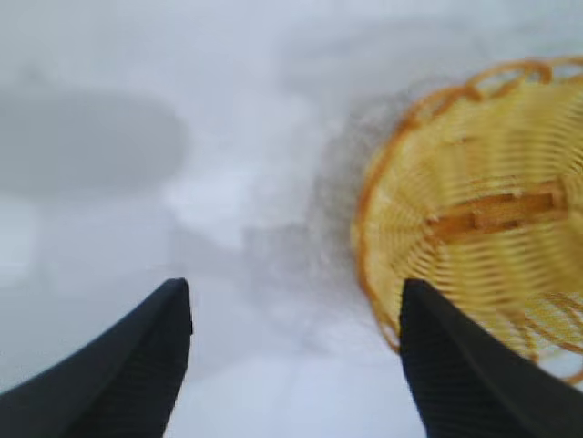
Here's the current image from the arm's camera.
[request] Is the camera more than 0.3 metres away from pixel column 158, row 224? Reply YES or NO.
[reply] NO.
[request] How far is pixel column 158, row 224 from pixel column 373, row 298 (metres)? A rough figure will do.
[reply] 0.09
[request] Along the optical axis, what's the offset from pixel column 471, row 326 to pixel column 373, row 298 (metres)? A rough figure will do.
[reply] 0.09
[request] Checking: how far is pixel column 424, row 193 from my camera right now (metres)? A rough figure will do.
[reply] 0.19
